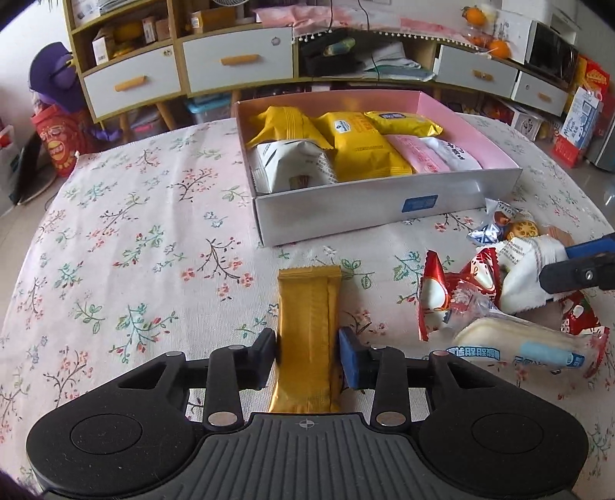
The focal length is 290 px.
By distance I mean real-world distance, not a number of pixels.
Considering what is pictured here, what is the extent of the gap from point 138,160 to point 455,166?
0.35m

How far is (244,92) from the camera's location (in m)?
0.87

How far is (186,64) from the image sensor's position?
69.3cm

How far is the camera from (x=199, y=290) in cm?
18.2

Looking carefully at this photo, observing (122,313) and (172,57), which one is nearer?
(122,313)

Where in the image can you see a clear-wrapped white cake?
[526, 347]

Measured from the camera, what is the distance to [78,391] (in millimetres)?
131

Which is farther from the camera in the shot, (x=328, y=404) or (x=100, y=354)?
(x=100, y=354)

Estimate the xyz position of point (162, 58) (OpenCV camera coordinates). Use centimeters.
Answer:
(-46.7, -66.3, 64.7)

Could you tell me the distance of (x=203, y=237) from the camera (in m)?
0.21

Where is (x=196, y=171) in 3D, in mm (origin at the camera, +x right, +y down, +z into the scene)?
(-115, -97, 268)

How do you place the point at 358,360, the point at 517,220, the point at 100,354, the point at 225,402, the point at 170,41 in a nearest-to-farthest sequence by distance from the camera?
1. the point at 225,402
2. the point at 358,360
3. the point at 100,354
4. the point at 517,220
5. the point at 170,41

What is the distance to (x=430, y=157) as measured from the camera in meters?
0.23

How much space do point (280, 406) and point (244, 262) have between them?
10.4cm

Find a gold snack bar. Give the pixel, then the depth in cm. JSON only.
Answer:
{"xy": [308, 327], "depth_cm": 14.2}

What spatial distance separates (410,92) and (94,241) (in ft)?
1.32

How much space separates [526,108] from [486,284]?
1512 mm

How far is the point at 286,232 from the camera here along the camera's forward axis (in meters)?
0.19

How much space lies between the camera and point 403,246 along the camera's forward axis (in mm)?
200
